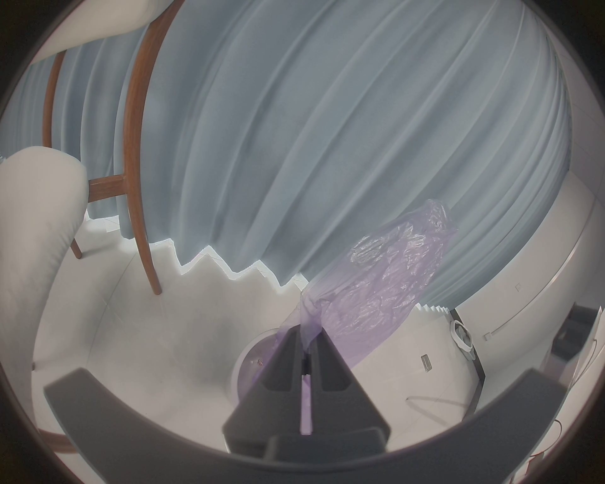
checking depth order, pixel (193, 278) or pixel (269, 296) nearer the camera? Pixel (193, 278) is closer to the camera.
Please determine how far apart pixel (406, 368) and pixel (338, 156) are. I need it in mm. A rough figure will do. Just about 1056mm.
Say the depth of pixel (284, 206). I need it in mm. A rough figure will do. Somewhere near 472mm.
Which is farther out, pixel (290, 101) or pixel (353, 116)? Pixel (353, 116) is further away.
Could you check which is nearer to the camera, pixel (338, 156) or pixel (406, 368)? The nearer one is pixel (338, 156).
